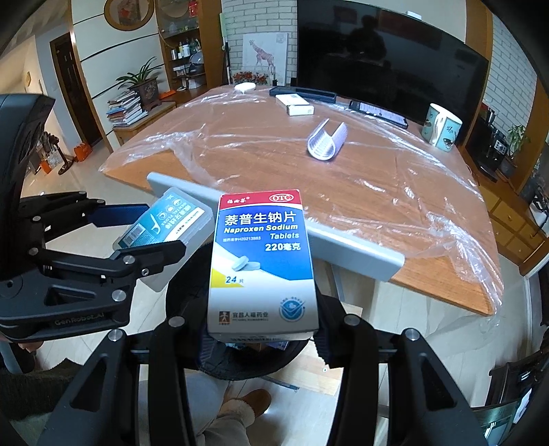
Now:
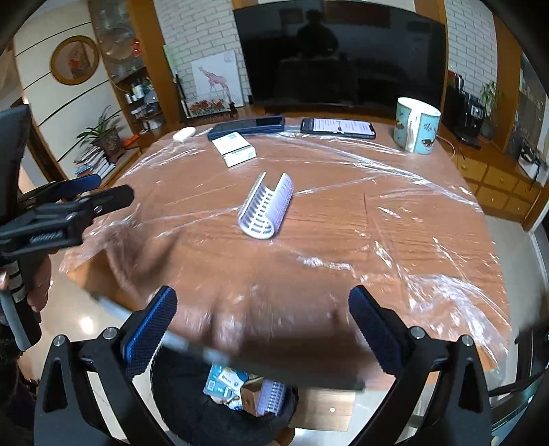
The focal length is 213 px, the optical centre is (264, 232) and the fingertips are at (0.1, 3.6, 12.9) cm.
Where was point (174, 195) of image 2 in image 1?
[240, 124]
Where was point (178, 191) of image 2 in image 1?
[243, 122]
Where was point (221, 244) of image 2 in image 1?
[287, 158]
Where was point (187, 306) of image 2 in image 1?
[256, 189]
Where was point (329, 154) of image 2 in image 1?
[371, 128]
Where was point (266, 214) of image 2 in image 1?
[326, 145]
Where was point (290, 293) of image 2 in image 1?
[342, 195]
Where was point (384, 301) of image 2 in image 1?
[409, 218]
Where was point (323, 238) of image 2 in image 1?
[366, 172]
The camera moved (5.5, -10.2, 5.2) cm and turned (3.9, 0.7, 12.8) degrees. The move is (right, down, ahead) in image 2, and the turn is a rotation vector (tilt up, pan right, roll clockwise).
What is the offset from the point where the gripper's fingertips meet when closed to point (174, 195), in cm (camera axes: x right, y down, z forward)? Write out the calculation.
Same point in image 1: (240, 124)
Lens distortion: too large to triangulate
Depth by eye ≈ 32.0 cm
Right of the camera ≈ -14.5 cm
Down from the camera ≈ -5.9 cm
From the fingertips = (right, down, depth) − fingertips = (-14.5, -5.9, 32.0) − (0.1, 3.6, 12.9) = (-14.6, -9.5, 19.1) cm
Between the fingers? no
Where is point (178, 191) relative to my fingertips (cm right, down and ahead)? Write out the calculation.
Same point in image 1: (243, 122)
Lens distortion: too large to triangulate
Depth by eye ≈ 32.6 cm
Right of the camera ≈ -14.2 cm
Down from the camera ≈ -6.7 cm
From the fingertips = (right, down, depth) − fingertips = (-14.2, -6.7, 32.6) − (0.1, 3.6, 12.9) = (-14.3, -10.3, 19.7) cm
Between the fingers? no
